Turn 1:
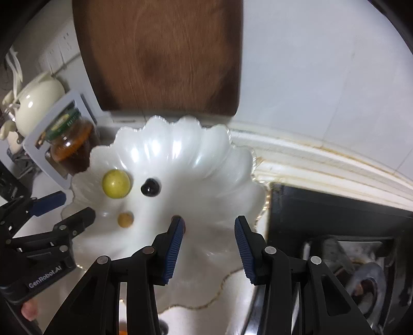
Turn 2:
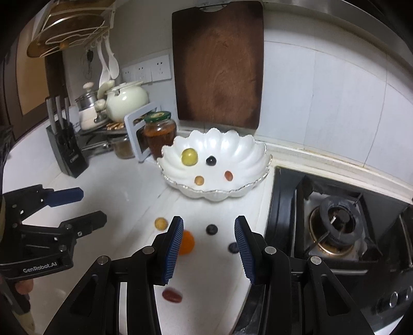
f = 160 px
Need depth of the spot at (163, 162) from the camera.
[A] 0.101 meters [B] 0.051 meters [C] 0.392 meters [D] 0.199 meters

C

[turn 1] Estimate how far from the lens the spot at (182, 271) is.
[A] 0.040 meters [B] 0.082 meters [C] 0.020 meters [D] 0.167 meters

D

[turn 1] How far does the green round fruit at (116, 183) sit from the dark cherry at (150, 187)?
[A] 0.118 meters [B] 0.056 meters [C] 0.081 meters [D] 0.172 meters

B

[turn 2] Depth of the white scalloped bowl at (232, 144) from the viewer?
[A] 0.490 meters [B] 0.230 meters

A

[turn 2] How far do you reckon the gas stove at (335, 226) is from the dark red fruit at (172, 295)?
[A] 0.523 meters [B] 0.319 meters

B

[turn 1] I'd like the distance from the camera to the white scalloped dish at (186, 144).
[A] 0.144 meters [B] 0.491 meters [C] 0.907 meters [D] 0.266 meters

D

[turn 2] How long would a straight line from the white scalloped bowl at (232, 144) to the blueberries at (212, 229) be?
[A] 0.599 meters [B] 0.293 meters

B

